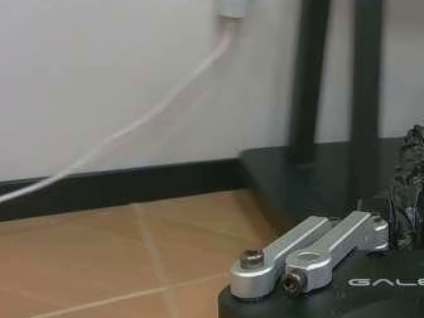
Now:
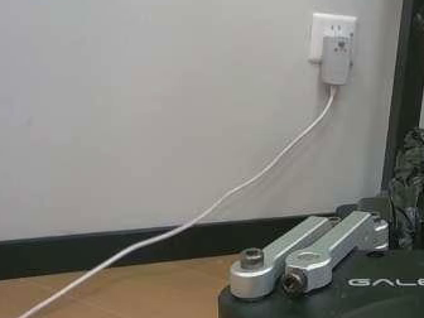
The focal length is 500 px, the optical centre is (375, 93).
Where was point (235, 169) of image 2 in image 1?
[117, 112]
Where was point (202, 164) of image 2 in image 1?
[76, 107]
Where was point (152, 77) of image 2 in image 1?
[1, 5]
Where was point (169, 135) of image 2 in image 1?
[31, 74]
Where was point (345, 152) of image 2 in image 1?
[247, 92]
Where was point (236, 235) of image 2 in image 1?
[123, 184]
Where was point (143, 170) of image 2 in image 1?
out of view
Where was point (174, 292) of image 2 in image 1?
[44, 250]
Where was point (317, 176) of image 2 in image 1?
[216, 118]
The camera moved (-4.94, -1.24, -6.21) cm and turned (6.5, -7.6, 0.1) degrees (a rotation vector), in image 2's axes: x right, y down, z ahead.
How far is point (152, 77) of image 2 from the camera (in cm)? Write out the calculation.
In image 1: (1, 5)
Lens distortion: too large to triangulate
Depth ~ 76.4 cm
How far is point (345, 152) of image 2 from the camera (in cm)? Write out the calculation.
In image 1: (247, 92)
Lens distortion: small
Without the rotation = (247, 92) rotated by (-6.5, 7.6, -0.1) degrees = (315, 149)
Shift in x = 315 - 345 = -30 px
Pixels from centre = 315 - 375 = -60 px
Depth = (focal length * move right - pixels from centre * move ahead) / shift = (500 * (-4.94) - (-60) * (-6.21)) / (-30) = (-2470 - 372.6) / (-30) = -2842.6 / (-30) = 94.8 cm
